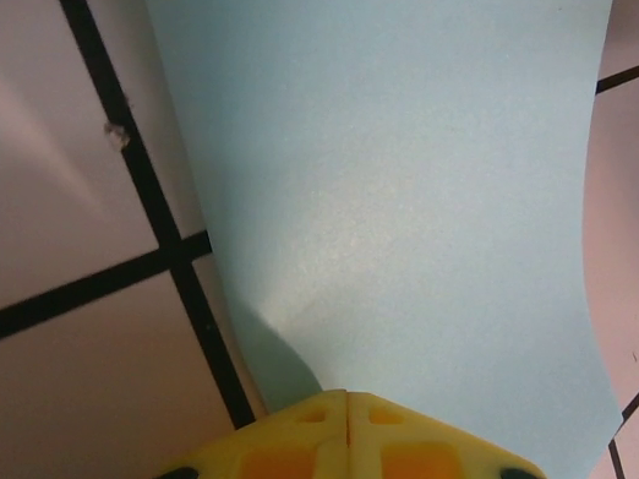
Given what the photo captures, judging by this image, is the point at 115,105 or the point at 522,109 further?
the point at 522,109

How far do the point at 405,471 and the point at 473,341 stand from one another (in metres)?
0.049

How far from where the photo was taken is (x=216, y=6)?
83 millimetres

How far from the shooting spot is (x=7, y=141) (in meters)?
0.070

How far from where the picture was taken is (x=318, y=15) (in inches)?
3.69

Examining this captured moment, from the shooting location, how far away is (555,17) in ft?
0.463

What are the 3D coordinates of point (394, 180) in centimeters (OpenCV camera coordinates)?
(1.6, -1.3, 10.3)

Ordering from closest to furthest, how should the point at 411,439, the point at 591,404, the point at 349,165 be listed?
the point at 411,439 < the point at 349,165 < the point at 591,404

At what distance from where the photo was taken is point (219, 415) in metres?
0.084

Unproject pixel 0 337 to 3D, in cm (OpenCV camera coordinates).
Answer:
(-4.5, 1.4, 6.9)

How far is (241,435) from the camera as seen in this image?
0.074 metres

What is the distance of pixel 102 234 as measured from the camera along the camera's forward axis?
76 mm

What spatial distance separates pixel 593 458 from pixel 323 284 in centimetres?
10.9

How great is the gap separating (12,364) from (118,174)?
3.1 cm

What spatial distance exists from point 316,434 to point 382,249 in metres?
0.041

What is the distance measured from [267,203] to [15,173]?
1.52 inches

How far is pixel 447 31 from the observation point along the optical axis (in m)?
0.114

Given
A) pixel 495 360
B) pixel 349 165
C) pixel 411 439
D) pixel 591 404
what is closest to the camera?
pixel 411 439

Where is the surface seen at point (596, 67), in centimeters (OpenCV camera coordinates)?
(8.9, -5.5, 15.1)

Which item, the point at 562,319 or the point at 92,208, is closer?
the point at 92,208

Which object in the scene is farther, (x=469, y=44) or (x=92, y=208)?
(x=469, y=44)

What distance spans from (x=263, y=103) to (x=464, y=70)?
5.7 cm

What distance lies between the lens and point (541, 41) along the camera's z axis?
0.137 m
